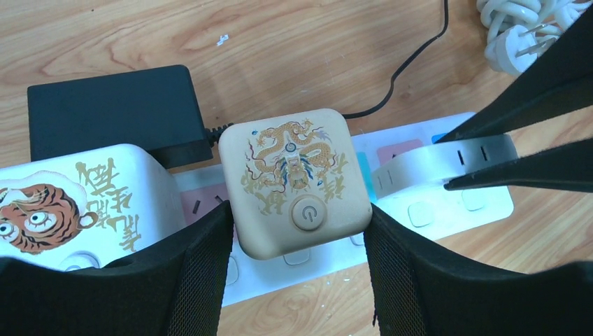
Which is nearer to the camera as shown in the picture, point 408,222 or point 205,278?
point 205,278

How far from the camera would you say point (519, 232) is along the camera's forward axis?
25.5 cm

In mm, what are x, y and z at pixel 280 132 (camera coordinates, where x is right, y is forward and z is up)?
(-8, 121, 15)

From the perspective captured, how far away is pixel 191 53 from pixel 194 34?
0.53 inches

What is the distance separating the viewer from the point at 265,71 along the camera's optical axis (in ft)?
0.707

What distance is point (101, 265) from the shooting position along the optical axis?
10.6 cm

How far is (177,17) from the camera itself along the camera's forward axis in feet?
0.670

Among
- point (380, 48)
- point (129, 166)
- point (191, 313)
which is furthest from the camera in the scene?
point (380, 48)

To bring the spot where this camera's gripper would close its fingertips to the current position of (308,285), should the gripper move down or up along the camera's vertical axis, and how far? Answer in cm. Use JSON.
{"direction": "down", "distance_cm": 6.2}

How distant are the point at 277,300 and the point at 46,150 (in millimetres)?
157

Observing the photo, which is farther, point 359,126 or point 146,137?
point 359,126

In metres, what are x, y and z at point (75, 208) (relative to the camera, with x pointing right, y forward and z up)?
(-0.081, 0.106, -0.013)

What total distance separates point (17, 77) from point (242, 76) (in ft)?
0.442

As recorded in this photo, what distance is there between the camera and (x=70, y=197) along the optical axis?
0.107 metres

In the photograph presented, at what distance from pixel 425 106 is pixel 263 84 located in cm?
13.0

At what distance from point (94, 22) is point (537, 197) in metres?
0.366

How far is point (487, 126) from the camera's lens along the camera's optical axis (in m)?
0.126

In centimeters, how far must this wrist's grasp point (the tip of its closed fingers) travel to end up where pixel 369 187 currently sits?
4.9

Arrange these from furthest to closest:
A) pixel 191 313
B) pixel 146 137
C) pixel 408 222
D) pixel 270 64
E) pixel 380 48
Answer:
pixel 380 48 → pixel 270 64 → pixel 408 222 → pixel 146 137 → pixel 191 313

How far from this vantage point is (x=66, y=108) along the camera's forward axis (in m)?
0.130

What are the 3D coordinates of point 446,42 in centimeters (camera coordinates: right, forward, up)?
(12.1, 25.1, 10.8)

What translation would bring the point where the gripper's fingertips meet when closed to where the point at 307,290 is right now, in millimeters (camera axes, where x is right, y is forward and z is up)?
(5, 63, -66)

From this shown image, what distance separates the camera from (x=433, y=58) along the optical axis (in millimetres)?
247

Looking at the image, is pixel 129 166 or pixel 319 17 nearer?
pixel 129 166

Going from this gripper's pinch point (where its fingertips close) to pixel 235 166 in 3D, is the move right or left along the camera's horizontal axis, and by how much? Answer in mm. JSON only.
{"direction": "left", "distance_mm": 25}

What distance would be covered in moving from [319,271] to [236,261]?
0.049m

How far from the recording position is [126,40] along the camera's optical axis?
19.6 centimetres
